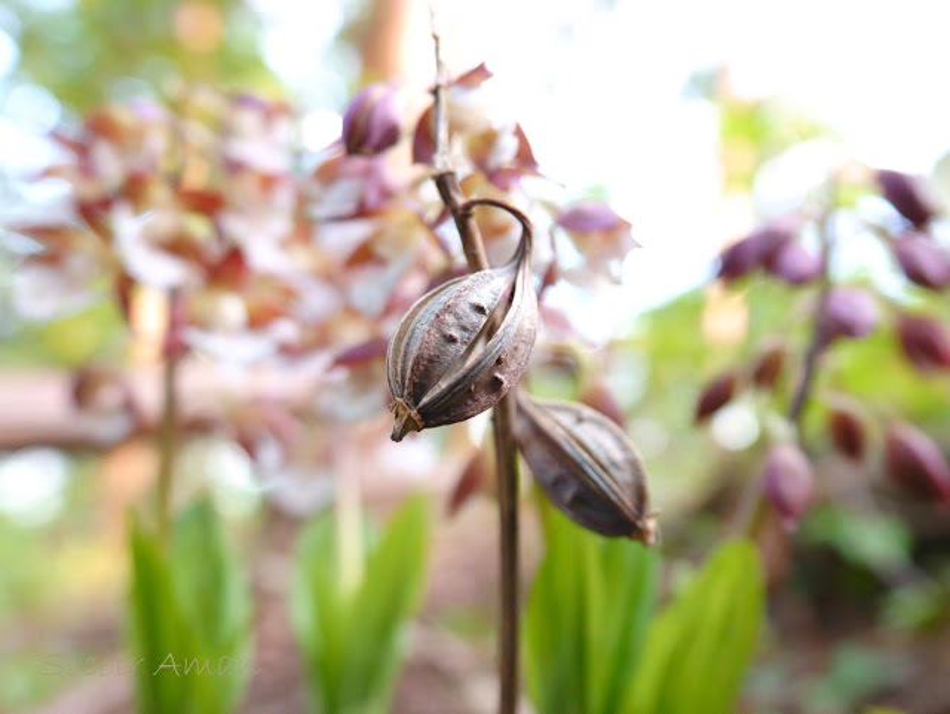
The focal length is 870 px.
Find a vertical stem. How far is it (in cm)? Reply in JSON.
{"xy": [168, 422], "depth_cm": 23.0}
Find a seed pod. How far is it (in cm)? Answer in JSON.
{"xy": [463, 345], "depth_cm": 12.8}
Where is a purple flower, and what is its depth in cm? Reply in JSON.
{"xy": [788, 483], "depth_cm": 19.0}
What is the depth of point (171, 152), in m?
0.237
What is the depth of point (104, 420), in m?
0.256
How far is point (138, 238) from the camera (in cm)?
21.5
